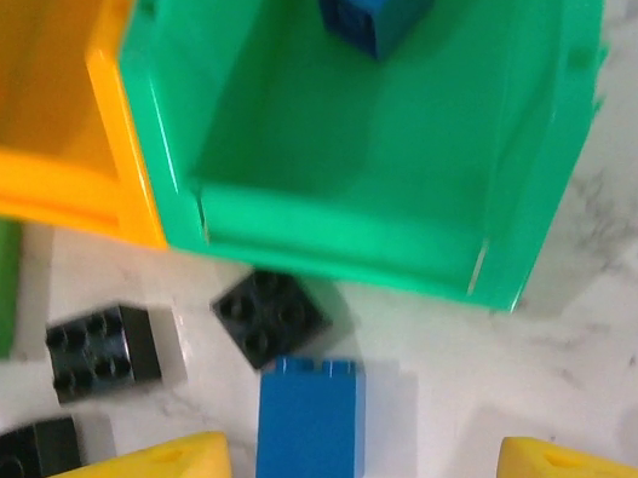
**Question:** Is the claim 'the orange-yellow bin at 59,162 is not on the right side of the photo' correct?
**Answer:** yes

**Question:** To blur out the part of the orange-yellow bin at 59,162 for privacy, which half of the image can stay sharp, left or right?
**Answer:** right

